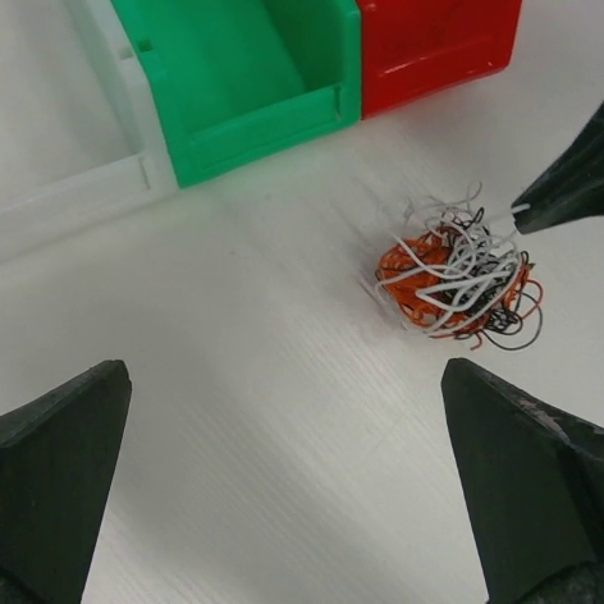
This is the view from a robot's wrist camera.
### Swinging the camera to the right, is the red bin @ <451, 22> lost from view later or earlier than the middle of the current shot?
[A] later [B] earlier
[A]

### To drop the red bin @ <451, 22> out of the shot soonest, which way should the camera pan, left or right?
[A] right [B] left
[B]

